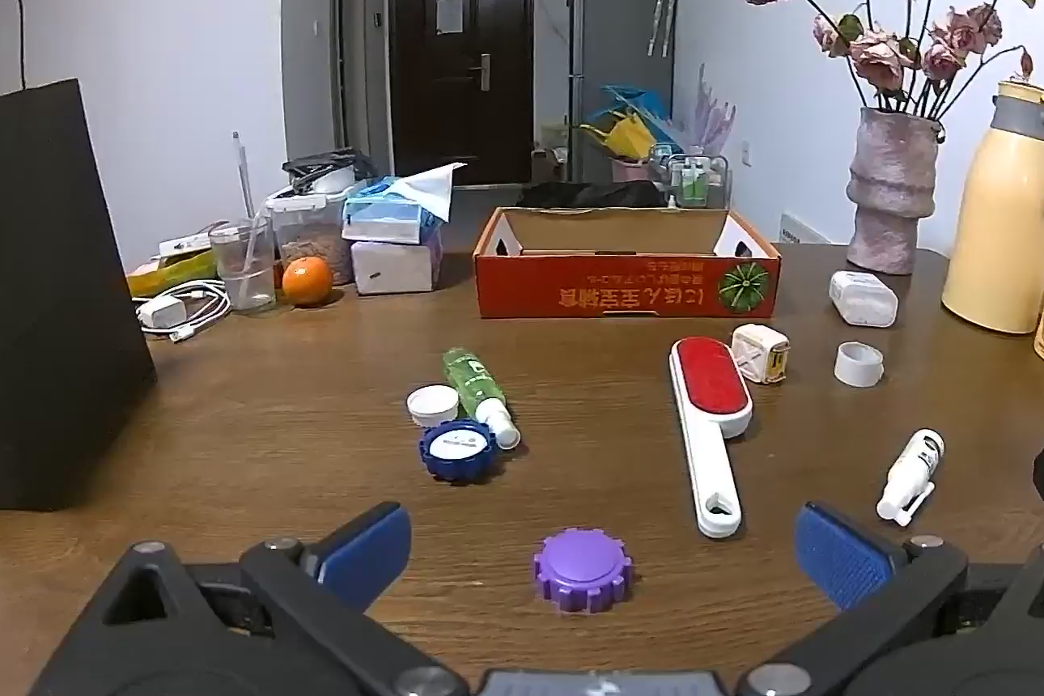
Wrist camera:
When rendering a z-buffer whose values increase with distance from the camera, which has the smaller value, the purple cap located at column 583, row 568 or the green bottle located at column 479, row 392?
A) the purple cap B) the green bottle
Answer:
A
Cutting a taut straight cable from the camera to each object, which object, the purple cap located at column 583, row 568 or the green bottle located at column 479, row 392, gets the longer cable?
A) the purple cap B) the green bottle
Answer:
B
